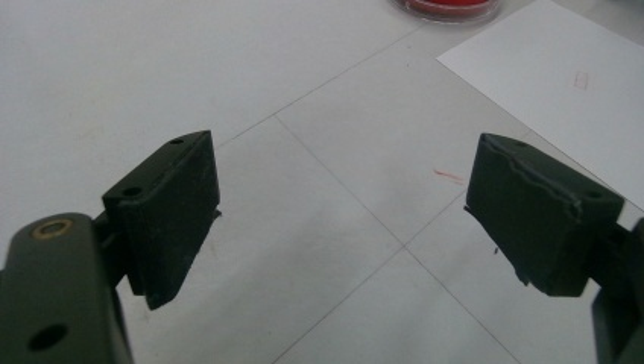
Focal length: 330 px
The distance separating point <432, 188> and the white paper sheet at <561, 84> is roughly 106mm.
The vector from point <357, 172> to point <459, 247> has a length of 53mm.
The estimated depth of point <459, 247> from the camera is 132mm.
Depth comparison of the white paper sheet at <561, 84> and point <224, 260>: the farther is the white paper sheet at <561, 84>.
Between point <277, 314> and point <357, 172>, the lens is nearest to point <277, 314>.
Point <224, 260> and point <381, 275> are 62mm apart.
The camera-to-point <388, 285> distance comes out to 125mm.
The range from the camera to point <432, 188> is 146mm.
